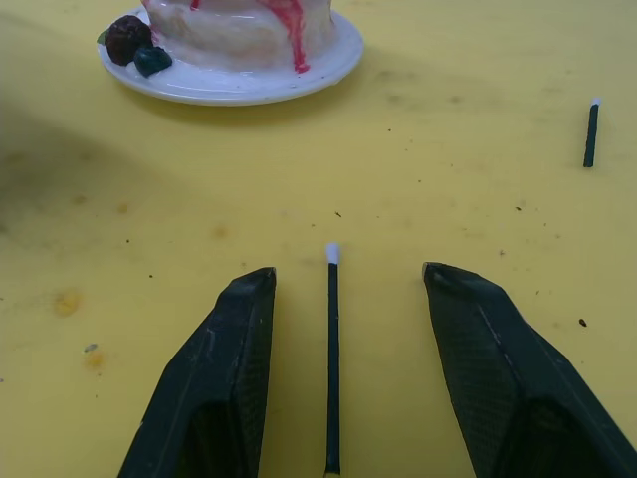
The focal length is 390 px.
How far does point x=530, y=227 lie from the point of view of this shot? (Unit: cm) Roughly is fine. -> approximately 12cm
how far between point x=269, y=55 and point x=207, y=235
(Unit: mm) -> approximately 82mm
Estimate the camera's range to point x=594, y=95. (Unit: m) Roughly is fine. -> approximately 0.19m
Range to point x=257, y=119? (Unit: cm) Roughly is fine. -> approximately 16cm
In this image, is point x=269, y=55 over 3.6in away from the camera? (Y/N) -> Y
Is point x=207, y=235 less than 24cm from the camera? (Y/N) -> Y
